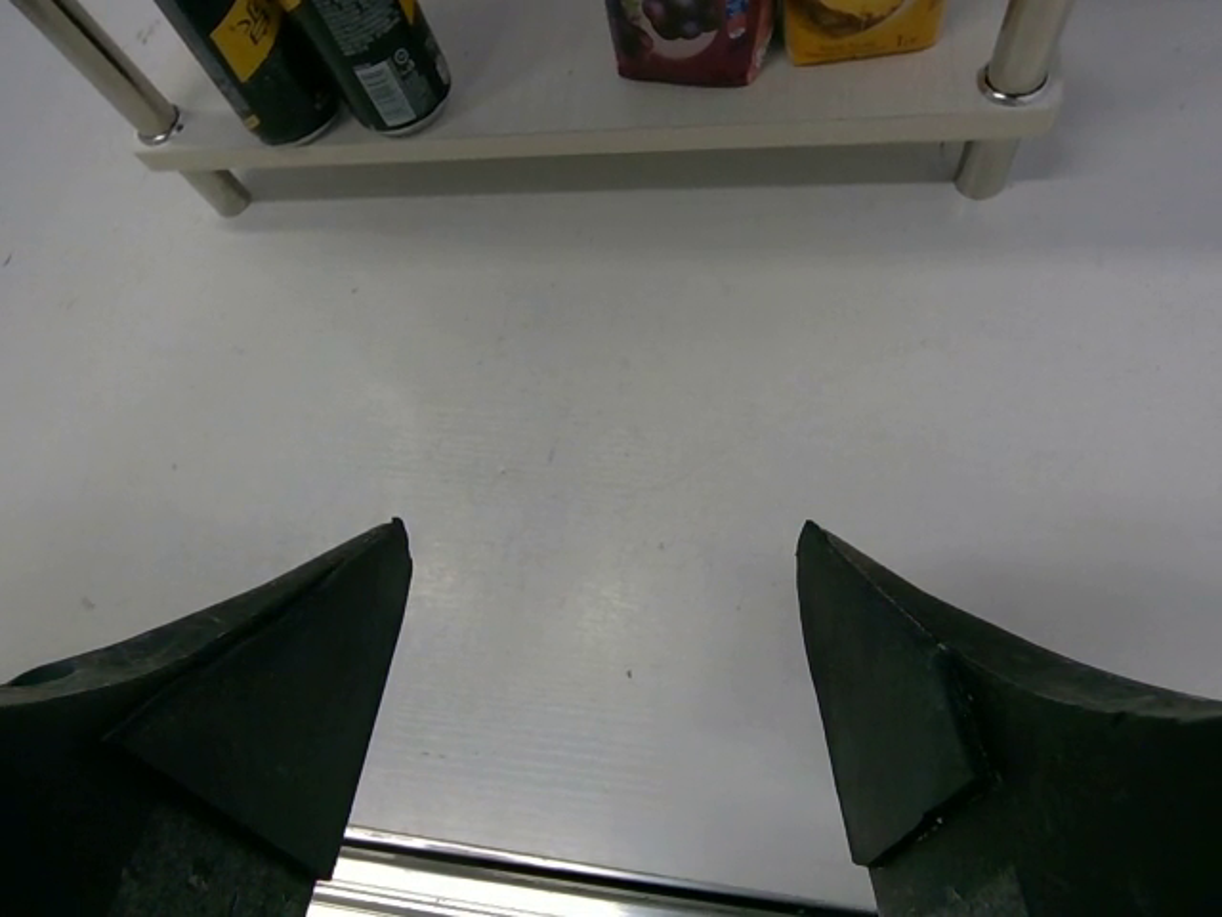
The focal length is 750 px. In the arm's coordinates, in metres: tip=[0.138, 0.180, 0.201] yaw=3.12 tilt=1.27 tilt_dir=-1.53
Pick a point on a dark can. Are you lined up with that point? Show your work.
Dark can: at (264, 67)
Spot straight below the gripper: (710, 665)
Gap right in the picture ≈ -0.194 m
Gap up in the picture ≈ 0.274 m
Picture right, in the arm's axes = (cos(yaw), sin(yaw)) = (cos(3.12), sin(3.12)) = (-1.000, 0.022)
Picture up, in the arm's axes = (-sin(yaw), cos(yaw)) = (-0.022, -1.000)
Move = gap right * picture right + gap up * picture up = -0.194 * (-1.000, 0.022) + 0.274 * (-0.022, -1.000) = (0.188, -0.278) m
Target = tip + move = (0.138, 0.180) + (0.188, -0.278) = (0.326, -0.098) m
Distance to move = sqrt(0.188^2 + (-0.278)^2) = 0.336 m
Lined up (within 0.02 m)? 0.336 >= 0.02, so no
